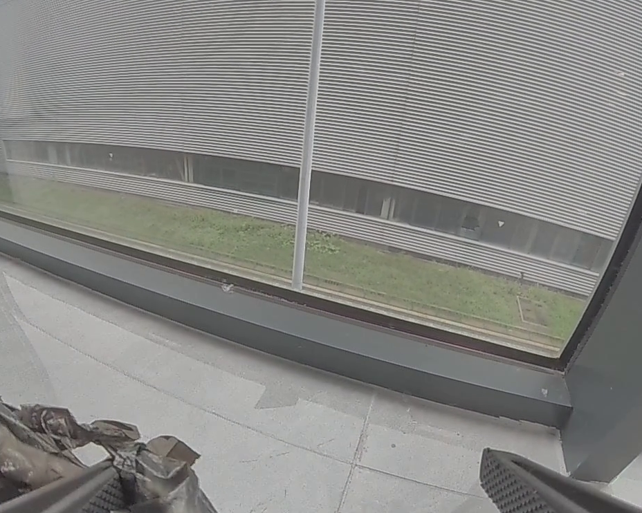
The distance between the lens and pixel <547, 370> is 17.1 inches.
For pixel <161, 302> versus pixel <311, 52>, the deeper object is pixel <161, 302>.
Of pixel <135, 84> and pixel <396, 3>, the more remote from the camera is pixel <135, 84>.
Seen from the camera, pixel <451, 204> lies at a depth of 16.6 inches.
The estimated depth of pixel <577, 128> from the camera is 13.4 inches.
distance from pixel <396, 3> to pixel <577, 128> is roughly 9.4 inches
The 3D distance between pixel <135, 84> and pixel <451, 204> comes to 18.9 inches.
